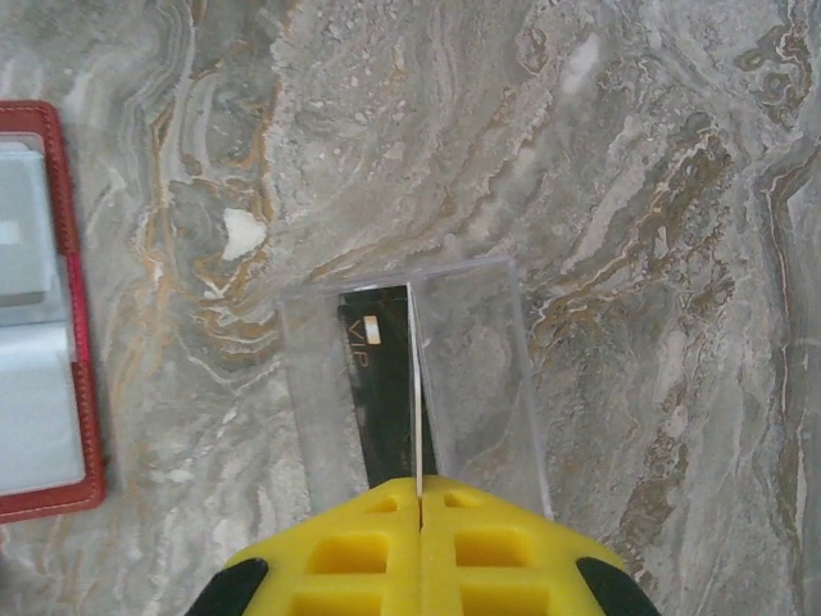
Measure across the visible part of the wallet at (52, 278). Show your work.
Physical span ≈ 15.7 cm
Edge pixels: (52, 107), (52, 513)
Apparent span = 513 - 107 = 406 px
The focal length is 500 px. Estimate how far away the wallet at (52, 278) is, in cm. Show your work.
Depth = focal length · physical span / apparent span = 500 · 15.7 / 406 = 19.3 cm
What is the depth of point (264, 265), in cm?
21.4
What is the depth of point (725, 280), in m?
0.264
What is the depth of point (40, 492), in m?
0.191
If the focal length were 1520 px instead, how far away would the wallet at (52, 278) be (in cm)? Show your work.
Depth = focal length · physical span / apparent span = 1520 · 15.7 / 406 = 58.8 cm
